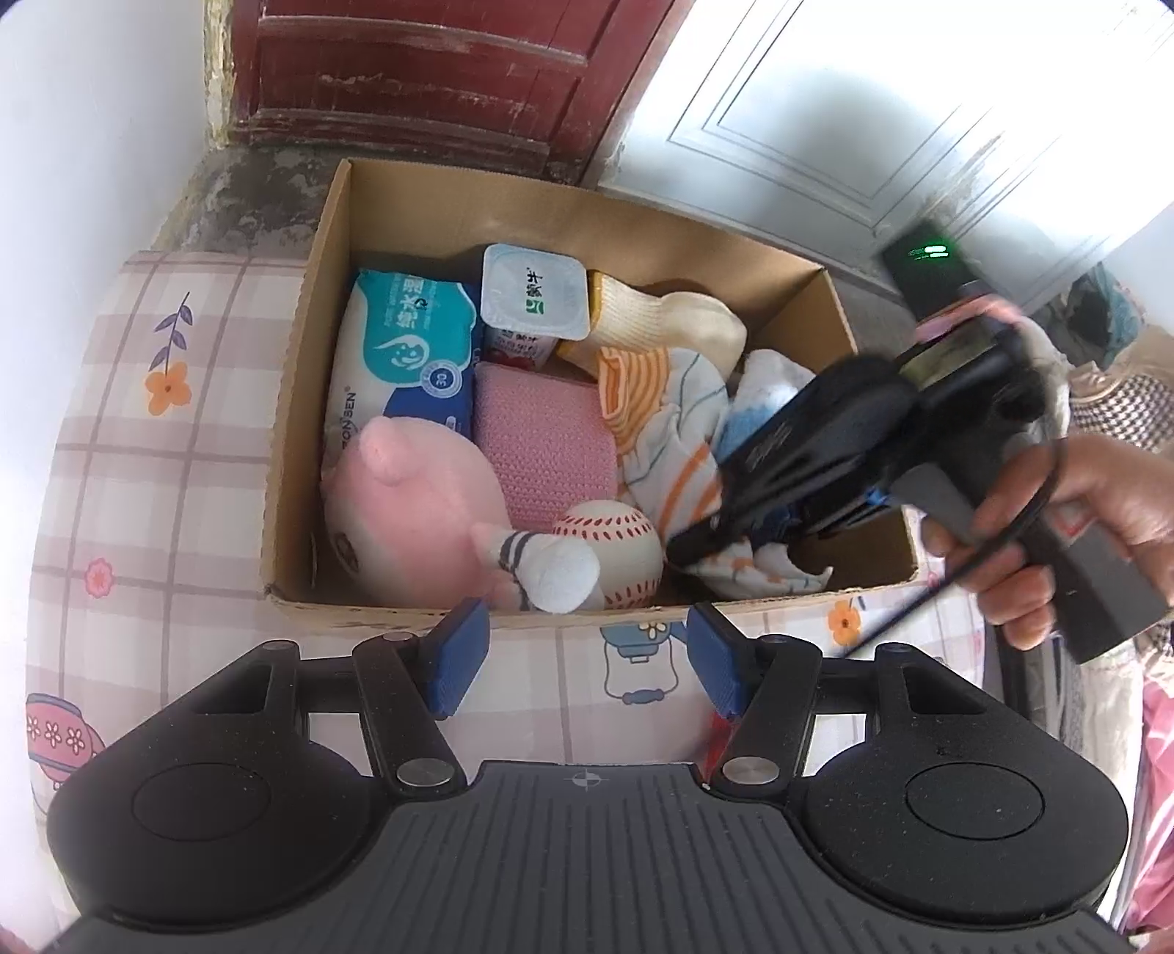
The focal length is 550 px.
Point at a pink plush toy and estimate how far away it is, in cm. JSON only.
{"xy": [417, 525], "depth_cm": 18.4}
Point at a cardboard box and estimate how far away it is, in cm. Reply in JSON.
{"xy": [397, 216], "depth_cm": 25.7}
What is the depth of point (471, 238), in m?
0.284
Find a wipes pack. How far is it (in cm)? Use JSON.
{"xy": [409, 336], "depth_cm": 25.9}
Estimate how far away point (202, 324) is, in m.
0.267
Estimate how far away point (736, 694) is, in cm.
9.6
